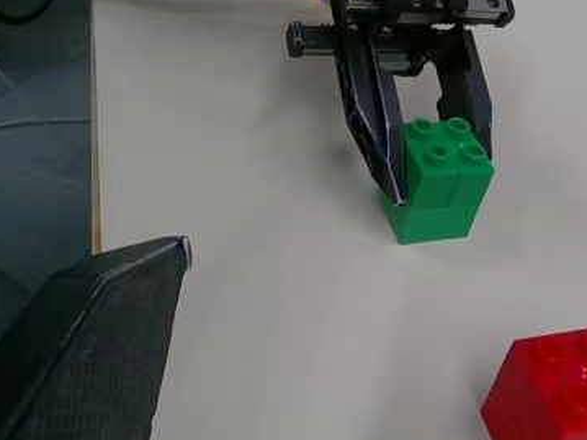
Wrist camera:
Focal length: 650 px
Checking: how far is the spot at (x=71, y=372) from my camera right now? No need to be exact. 7 centimeters
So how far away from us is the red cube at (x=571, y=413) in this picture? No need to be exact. 15 centimeters
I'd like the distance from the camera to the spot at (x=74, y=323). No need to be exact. 7 centimeters
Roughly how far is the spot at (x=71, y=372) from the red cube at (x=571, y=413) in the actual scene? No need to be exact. 12 centimeters
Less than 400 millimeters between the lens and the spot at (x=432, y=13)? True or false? true
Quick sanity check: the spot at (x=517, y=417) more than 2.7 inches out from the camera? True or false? true
